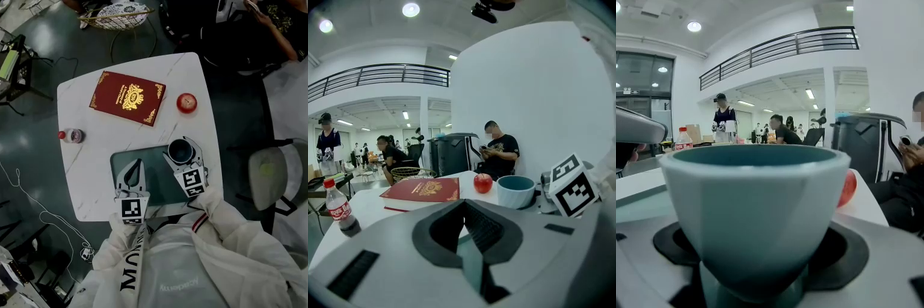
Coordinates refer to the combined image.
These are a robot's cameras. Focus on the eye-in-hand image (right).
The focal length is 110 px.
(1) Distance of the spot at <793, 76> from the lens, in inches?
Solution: about 115.7 inches
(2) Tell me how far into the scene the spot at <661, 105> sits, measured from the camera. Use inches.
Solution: about 132.1 inches
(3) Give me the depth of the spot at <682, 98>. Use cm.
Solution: about 381.7 centimeters
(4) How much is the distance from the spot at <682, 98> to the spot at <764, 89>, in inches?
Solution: about 145.2 inches
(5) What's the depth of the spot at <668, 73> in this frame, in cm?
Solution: about 316.2 centimeters
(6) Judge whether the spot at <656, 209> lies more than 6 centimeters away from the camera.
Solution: yep
